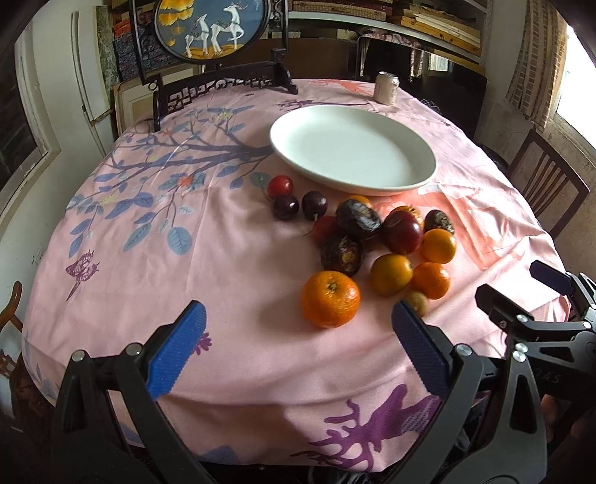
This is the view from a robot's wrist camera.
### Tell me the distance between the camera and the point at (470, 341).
14.4 centimetres.

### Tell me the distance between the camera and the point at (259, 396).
11.0 centimetres.

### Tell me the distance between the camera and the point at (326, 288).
16.1 centimetres.

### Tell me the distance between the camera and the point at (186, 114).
45.6 centimetres.

